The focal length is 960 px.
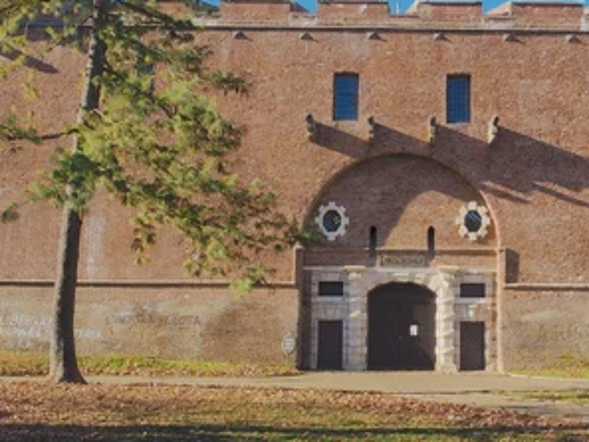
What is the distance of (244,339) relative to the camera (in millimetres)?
28066

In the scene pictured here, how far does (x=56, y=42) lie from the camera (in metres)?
18.2

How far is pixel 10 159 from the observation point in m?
29.6

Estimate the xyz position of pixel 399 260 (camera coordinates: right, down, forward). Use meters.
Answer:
(3.12, 1.18, 28.36)

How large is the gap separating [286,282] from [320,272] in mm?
1129

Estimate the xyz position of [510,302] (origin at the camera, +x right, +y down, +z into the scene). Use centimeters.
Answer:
(628, 237, 2751)

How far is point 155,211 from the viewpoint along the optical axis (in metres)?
17.8

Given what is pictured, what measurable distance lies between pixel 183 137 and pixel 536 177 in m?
13.7

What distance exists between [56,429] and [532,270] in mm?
18368

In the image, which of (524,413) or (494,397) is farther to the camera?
(494,397)

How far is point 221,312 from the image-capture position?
28.3 m

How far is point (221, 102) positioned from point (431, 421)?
1701 cm

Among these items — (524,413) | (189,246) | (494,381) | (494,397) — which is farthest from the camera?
(189,246)

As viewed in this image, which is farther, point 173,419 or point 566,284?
point 566,284

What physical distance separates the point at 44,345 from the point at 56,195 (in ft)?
45.5

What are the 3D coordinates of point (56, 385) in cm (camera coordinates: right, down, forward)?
(-417, 291, 1767)

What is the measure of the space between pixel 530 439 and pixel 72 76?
70.4 feet

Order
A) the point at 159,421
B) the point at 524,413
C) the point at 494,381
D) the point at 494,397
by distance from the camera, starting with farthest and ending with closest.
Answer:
the point at 494,381, the point at 494,397, the point at 524,413, the point at 159,421

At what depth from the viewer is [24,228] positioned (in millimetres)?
29210

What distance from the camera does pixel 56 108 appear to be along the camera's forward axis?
1177 inches

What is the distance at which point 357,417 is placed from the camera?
14.3 meters

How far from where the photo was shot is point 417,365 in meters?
28.7

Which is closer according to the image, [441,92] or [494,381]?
[494,381]
